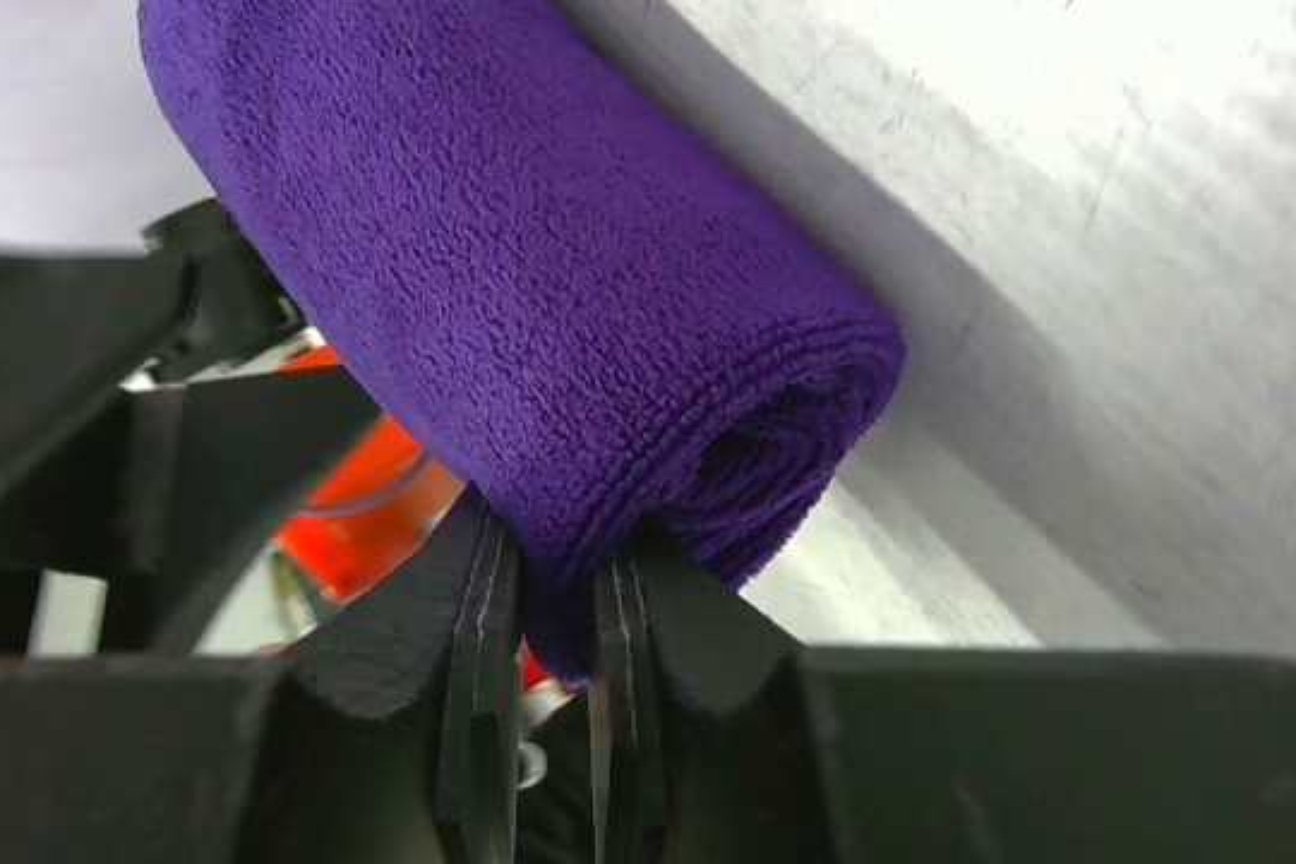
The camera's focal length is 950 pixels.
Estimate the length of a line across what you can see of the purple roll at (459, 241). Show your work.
Physical size: about 6.1 cm
Opposite edges: (324, 336), (655, 106)
Size in pixels = sqrt((655 - 324)^2 + (336 - 106)^2) = 403 px
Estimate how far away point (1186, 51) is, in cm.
7.1
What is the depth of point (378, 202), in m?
0.132
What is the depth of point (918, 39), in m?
0.096
